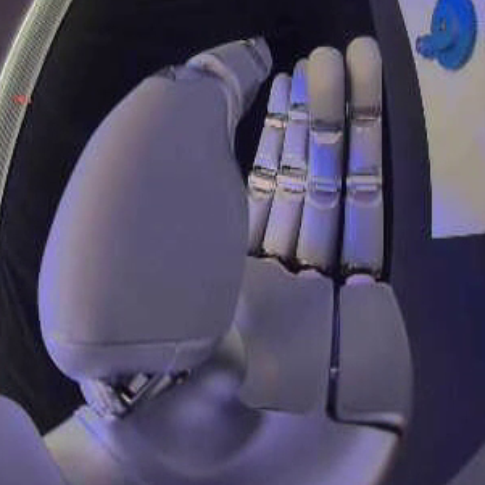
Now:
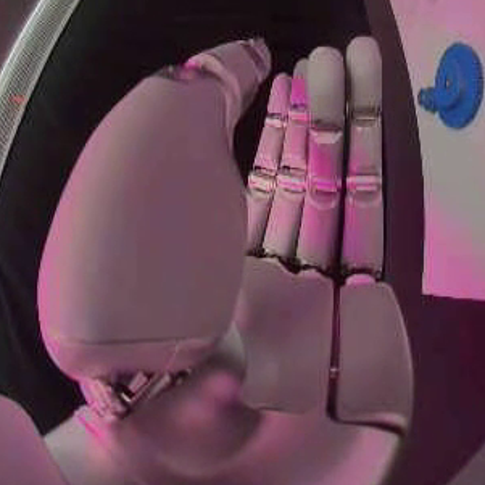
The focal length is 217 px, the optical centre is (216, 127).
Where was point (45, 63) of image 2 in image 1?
[44, 60]
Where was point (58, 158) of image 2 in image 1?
[63, 152]
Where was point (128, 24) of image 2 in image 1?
[125, 13]
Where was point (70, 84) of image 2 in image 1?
[70, 78]
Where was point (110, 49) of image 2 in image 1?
[108, 38]
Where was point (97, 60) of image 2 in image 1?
[96, 51]
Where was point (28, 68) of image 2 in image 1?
[27, 67]
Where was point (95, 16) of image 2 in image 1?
[92, 8]
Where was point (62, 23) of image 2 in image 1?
[58, 19]
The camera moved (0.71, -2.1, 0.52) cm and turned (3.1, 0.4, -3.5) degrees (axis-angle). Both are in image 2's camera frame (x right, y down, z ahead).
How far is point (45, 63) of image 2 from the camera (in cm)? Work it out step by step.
In image 1: (44, 60)
Lens distortion: too large to triangulate
Depth by eye ≈ 117.0 cm
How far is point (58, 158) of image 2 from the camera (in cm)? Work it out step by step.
In image 1: (63, 152)
Lens distortion: too large to triangulate
Depth by eye ≈ 88.2 cm
